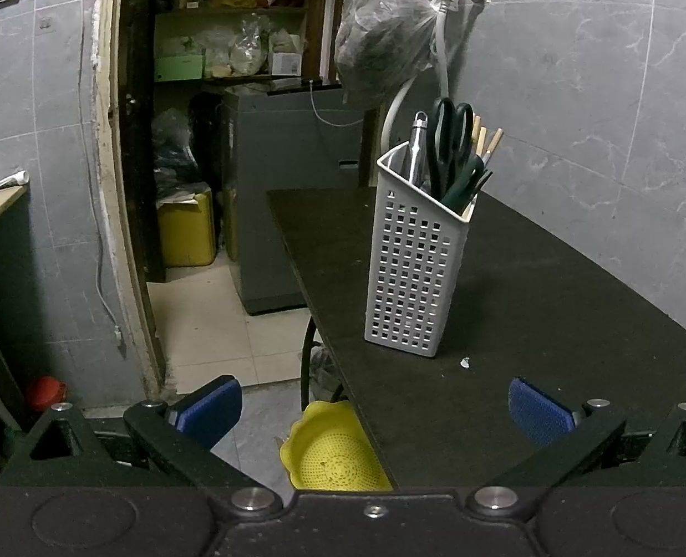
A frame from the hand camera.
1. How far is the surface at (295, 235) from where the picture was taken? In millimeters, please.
About 639 millimeters.
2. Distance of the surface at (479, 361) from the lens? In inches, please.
About 15.4 inches.
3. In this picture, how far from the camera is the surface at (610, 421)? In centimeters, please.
About 7.9 centimeters.
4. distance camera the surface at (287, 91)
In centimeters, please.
About 132.5 centimeters.
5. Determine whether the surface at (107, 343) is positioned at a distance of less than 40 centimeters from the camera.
No.
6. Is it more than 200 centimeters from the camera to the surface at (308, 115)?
No.
